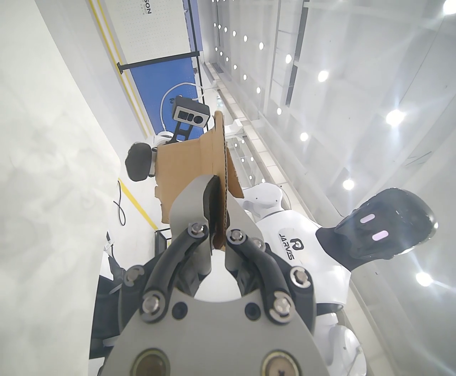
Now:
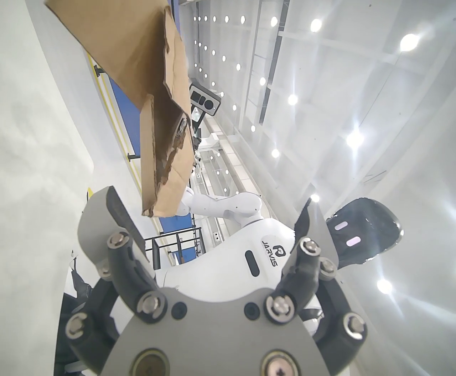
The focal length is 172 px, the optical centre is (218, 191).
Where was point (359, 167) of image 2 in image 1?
[401, 149]
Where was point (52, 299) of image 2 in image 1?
[88, 281]
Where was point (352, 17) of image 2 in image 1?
out of view
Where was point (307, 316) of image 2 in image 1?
[325, 309]
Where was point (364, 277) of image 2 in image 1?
[401, 269]
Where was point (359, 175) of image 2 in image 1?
[401, 157]
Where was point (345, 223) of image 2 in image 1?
[372, 215]
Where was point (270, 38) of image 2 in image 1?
[295, 11]
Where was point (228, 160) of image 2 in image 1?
[253, 146]
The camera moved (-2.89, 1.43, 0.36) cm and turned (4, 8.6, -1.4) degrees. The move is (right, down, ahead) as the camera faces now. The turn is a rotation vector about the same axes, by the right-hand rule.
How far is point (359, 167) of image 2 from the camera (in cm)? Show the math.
Match in image 1: (401, 149)
Lens distortion: too large to triangulate
Depth by eye ≈ 302.6 cm
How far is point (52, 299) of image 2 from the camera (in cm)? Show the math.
Match in image 1: (88, 281)
Lens distortion: too large to triangulate
Depth by eye ≈ 31.2 cm
